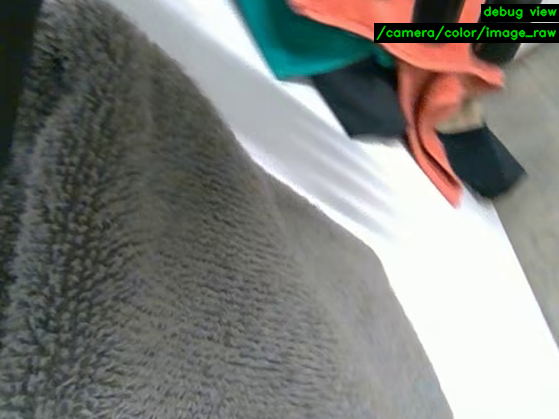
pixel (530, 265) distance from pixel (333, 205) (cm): 44
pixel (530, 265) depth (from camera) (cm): 68
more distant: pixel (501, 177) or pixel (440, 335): pixel (501, 177)
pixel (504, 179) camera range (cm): 64
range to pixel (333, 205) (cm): 36
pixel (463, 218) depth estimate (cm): 58
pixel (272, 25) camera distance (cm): 39
